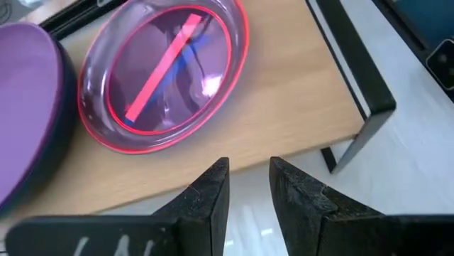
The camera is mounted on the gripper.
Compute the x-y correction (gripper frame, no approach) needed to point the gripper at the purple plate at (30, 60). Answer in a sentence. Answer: Move the gripper 8.4 inches to the left and 1.7 inches up.
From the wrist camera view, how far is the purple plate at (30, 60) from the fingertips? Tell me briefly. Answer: Around 10.3 inches, I'd say.
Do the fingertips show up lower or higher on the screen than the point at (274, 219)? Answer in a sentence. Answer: The fingertips are higher in the picture.
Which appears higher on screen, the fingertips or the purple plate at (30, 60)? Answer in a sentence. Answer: In the shot, the purple plate at (30, 60) appears higher than the fingertips.
